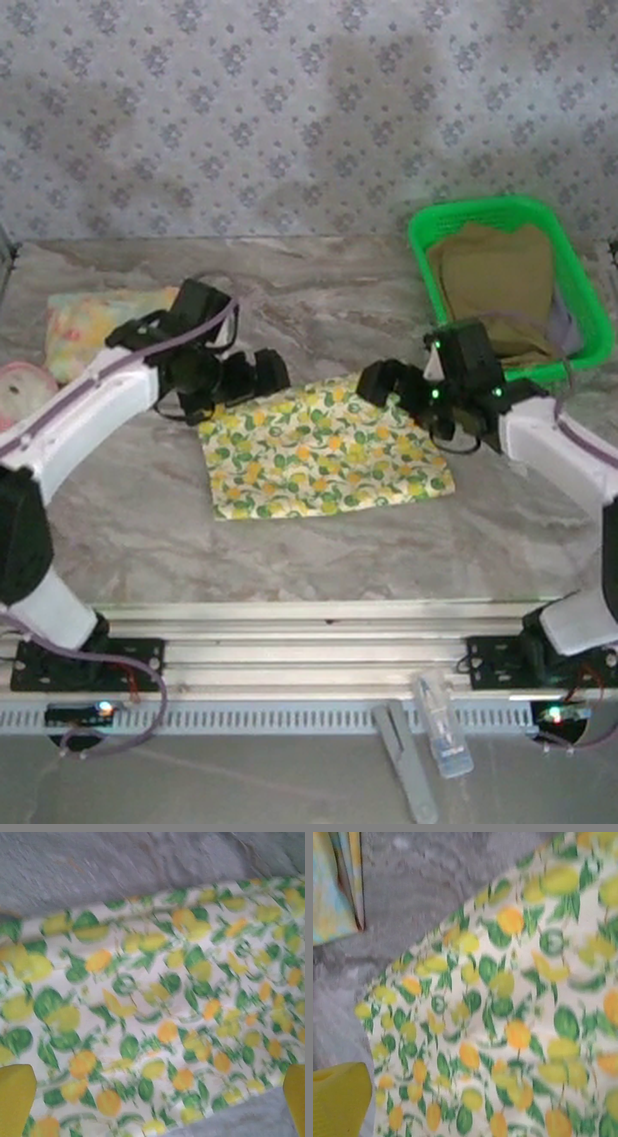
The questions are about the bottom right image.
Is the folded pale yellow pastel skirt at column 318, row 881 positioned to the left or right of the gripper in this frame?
left

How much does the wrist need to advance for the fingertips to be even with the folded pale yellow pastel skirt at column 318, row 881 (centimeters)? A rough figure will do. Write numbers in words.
thirty-three centimetres

